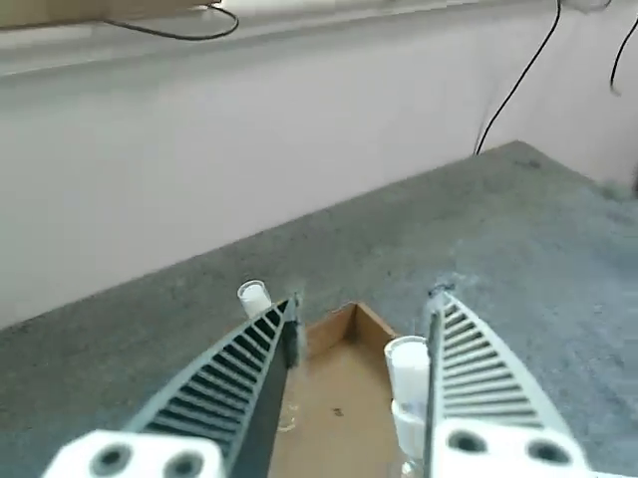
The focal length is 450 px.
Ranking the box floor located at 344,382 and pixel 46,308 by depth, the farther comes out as pixel 46,308.
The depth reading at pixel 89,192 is 42.8 cm.
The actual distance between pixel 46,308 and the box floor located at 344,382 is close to 31.5 cm.
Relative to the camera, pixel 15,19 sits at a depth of 30.3 cm.
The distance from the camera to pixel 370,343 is 41.8 cm.
